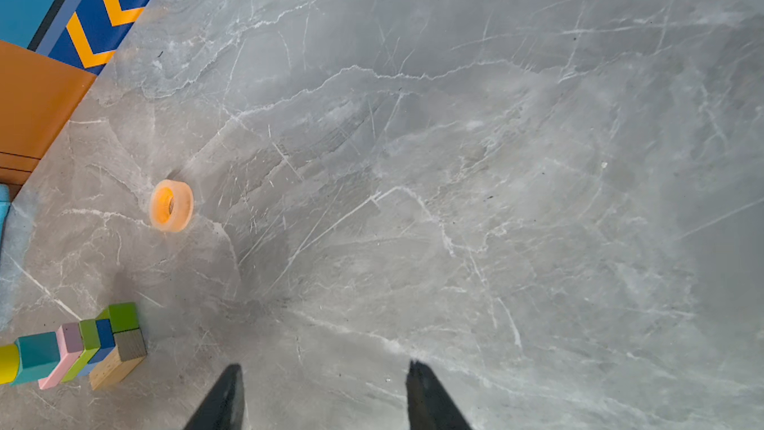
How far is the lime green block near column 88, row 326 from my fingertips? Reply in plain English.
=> Distance from the fingertips to the lime green block near column 88, row 326: 38.7 centimetres.
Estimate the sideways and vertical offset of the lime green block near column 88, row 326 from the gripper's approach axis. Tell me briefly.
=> Move 23.6 centimetres left and 21.9 centimetres down.
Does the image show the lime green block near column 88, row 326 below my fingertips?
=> No.
